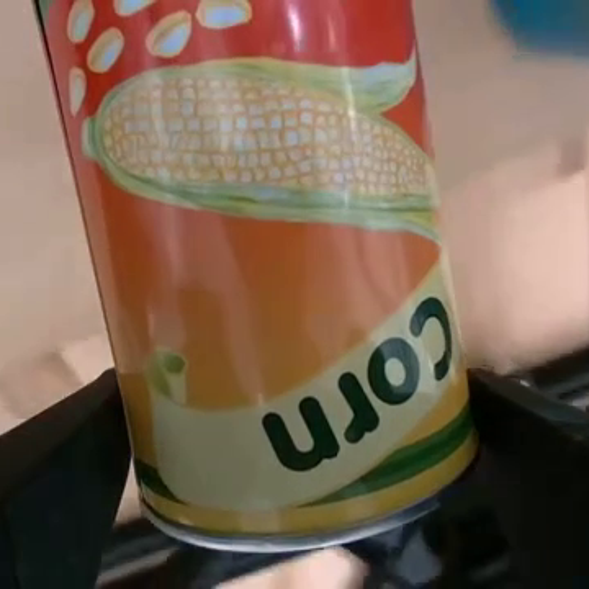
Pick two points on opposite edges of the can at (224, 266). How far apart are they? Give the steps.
Physical size ~ 5.5 cm
Endpoints: (98, 286), (437, 233)
Size in pixels = sqrt((437 - 98)**2 + (286 - 233)**2) = 343 px
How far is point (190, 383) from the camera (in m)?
0.077
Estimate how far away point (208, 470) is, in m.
0.079
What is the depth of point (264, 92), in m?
0.072
